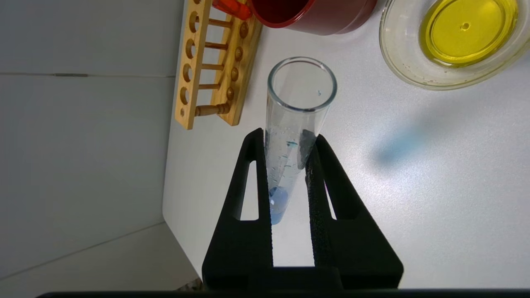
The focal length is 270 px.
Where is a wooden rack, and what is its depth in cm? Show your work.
Location: (238, 46)
Edges: (180, 61), (251, 72)
Apparent size = sqrt((251 - 180)^2 + (72 - 61)^2) = 72 px
Real size ≈ 9.5 cm
Depth = focal length * real size / apparent size = 270 * 9.5 / 72 = 35.6 cm
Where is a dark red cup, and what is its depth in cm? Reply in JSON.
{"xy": [317, 17], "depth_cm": 20.0}
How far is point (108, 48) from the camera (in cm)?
45.0
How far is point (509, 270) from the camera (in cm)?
19.6
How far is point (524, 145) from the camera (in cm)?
18.1
